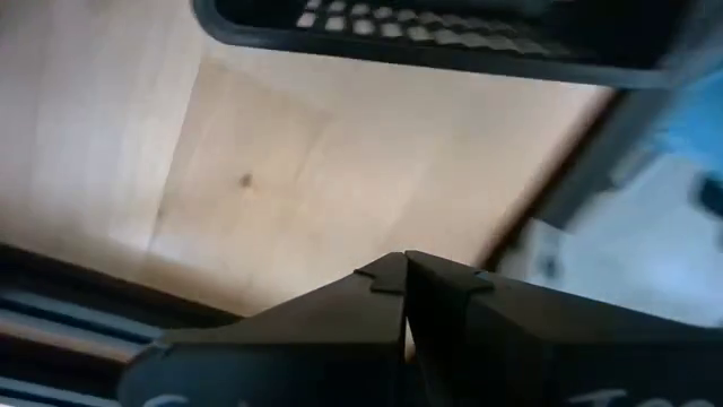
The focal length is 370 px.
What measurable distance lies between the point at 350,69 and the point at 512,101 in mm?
73

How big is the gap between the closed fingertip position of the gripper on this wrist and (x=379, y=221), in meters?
0.085

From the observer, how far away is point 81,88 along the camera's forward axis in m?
0.157

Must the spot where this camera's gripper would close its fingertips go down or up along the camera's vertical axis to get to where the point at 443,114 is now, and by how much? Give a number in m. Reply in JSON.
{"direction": "up", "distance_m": 0.061}

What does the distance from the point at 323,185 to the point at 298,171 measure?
14 millimetres

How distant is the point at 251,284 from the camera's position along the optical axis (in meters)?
0.217

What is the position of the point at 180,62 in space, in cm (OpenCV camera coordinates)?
(-7.7, -6.0, 15.2)

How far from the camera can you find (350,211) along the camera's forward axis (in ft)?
0.628

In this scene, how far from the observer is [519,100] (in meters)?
0.162

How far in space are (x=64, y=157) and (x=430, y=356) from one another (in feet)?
0.635

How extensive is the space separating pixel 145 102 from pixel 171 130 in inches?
0.61

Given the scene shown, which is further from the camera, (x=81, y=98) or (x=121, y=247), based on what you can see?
(x=121, y=247)

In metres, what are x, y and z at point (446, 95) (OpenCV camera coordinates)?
(0.036, -0.049, 0.162)

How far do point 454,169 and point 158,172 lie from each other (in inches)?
5.74

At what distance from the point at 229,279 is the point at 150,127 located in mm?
95

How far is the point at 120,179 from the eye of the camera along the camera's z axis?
7.10 inches

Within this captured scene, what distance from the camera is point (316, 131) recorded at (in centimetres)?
17.0

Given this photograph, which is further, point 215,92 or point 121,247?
point 121,247

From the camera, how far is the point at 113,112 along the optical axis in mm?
162

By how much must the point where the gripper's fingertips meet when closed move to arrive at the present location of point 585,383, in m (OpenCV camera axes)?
(0.011, -0.002, -0.075)

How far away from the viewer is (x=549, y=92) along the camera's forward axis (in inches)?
6.31

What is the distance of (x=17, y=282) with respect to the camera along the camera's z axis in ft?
0.613

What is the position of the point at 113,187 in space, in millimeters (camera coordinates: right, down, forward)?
(-126, -10, 182)

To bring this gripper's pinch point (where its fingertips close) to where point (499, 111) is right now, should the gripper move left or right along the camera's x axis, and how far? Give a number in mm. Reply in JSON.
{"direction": "right", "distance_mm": 51}
